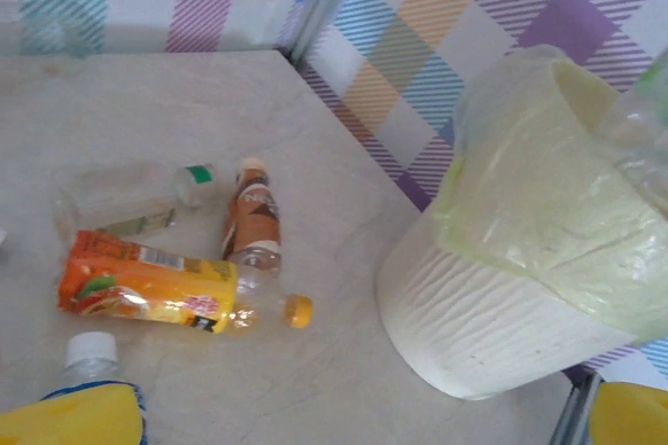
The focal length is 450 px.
Operator: Suppose the robot wants the orange-label bottle at pixel (150, 294) to leave its view as fast as possible. Should it rotate the camera left or right?
1. left
2. right
Robot: 2.
Operator: If the photo is revealed on screen with an upward wipe, which of the blue-label bottle at pixel (91, 362) or the orange-label bottle at pixel (150, 294) shows up first?
1. the blue-label bottle
2. the orange-label bottle
Robot: 1.
Operator: Sweeping your gaze from the left side of the picture, which of the blue-label bottle at pixel (91, 362) or the brown bottle at pixel (253, 219) would you notice earlier?
1. the blue-label bottle
2. the brown bottle
Robot: 1.
Operator: If you stuck a marker halfway between the blue-label bottle at pixel (91, 362) and the brown bottle at pixel (253, 219), which side of the marker would the blue-label bottle at pixel (91, 362) be on, right or left?
1. right
2. left
Robot: 2.
